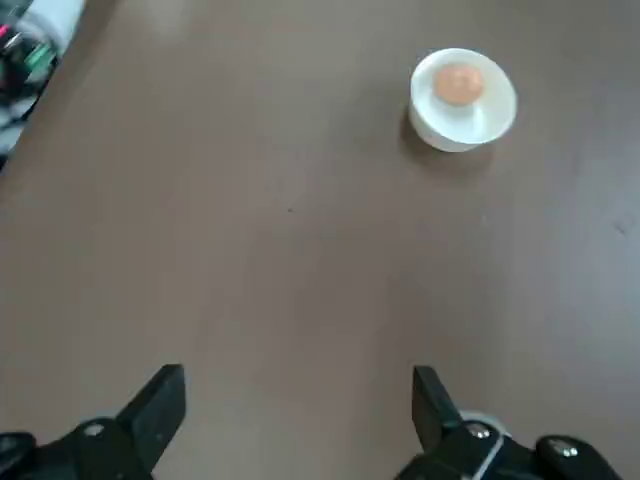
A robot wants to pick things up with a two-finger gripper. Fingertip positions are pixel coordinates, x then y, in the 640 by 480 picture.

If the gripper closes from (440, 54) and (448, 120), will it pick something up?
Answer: Yes

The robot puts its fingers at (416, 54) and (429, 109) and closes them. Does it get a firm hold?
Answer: Yes

